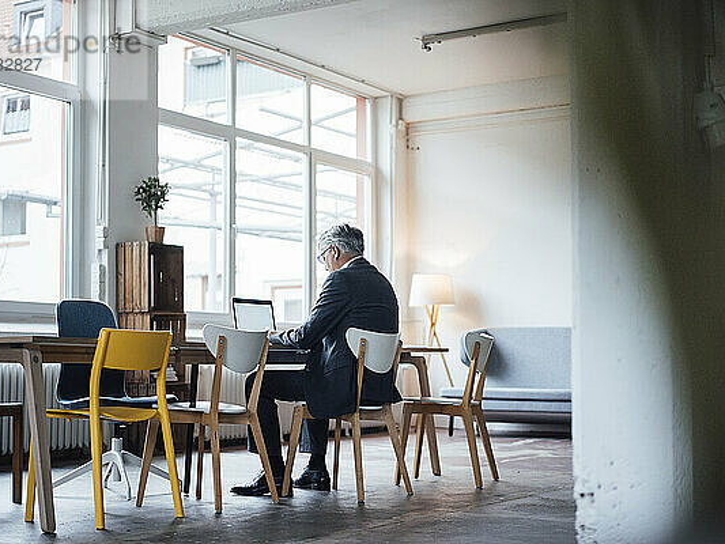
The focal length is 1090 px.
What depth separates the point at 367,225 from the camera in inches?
432

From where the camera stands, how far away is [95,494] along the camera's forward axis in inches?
168

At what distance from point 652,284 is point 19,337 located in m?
2.68

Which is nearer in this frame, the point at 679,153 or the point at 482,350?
the point at 679,153

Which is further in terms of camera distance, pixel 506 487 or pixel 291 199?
pixel 291 199

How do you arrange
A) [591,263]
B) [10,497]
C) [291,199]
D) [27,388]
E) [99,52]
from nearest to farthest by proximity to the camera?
1. [591,263]
2. [27,388]
3. [10,497]
4. [99,52]
5. [291,199]

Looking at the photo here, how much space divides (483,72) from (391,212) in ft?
5.62

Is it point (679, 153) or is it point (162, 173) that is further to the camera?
point (162, 173)

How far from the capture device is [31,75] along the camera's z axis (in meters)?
7.37

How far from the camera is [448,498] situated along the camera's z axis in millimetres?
5345

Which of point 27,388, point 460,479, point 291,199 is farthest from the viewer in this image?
point 291,199

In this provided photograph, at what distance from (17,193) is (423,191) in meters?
4.87

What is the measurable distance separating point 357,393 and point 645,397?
9.89 feet

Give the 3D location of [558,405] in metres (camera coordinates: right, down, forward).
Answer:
(1.64, 1.12, 9.14)

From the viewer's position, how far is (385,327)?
5447 mm

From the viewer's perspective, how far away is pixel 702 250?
2.56m

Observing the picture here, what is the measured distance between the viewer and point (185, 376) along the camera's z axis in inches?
303

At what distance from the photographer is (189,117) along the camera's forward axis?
8.68 m

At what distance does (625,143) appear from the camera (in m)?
2.22

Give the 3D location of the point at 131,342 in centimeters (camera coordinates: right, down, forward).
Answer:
(-93, 28, 435)

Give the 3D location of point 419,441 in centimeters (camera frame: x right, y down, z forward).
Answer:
(33, 98, 630)

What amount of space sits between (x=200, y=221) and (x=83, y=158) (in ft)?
4.53

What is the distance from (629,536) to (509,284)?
842 centimetres
